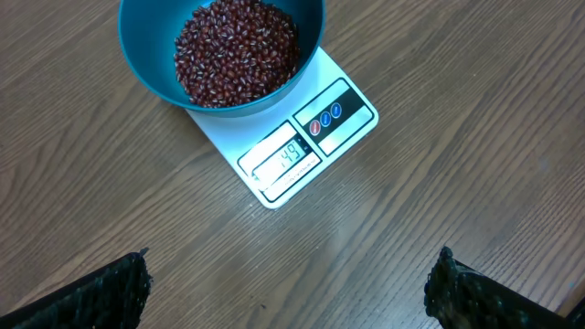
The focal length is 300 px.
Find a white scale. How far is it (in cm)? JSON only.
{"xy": [279, 145], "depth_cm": 29.9}
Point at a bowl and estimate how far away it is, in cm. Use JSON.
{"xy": [151, 18], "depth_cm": 26.6}
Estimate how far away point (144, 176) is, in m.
0.313
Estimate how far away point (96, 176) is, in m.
0.314
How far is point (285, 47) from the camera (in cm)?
28.3
